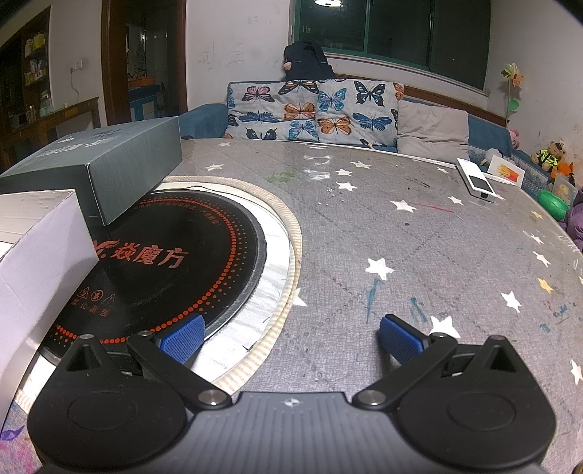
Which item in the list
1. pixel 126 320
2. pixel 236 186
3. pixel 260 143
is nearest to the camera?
pixel 126 320

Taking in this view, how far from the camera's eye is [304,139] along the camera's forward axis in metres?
1.529

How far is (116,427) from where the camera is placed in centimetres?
3.7

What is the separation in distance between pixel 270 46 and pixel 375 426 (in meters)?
2.082

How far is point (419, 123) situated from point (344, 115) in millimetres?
518

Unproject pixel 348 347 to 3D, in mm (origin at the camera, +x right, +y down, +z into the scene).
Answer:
(32, 53, 141)

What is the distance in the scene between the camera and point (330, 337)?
146 millimetres

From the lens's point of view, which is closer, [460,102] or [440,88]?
[460,102]

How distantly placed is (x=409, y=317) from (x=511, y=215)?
0.959 ft

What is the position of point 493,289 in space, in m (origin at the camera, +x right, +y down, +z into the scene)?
(0.169, 0.032, 0.176)

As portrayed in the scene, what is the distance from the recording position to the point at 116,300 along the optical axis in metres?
0.161

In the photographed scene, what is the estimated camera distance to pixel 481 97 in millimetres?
1910

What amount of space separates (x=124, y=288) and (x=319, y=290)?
141 millimetres

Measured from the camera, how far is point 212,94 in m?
1.724

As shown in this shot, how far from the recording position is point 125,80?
1790mm

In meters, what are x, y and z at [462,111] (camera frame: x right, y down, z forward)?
(1.227, -0.990, 1.449)

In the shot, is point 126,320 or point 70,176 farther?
point 70,176

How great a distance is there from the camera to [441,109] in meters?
1.460

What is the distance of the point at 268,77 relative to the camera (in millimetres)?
1641

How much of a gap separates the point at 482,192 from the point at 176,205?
1.337ft

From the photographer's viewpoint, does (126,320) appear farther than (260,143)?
No

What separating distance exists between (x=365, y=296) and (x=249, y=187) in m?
0.184

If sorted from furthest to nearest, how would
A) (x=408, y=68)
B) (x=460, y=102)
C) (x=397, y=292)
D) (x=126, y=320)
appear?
(x=408, y=68) → (x=460, y=102) → (x=397, y=292) → (x=126, y=320)
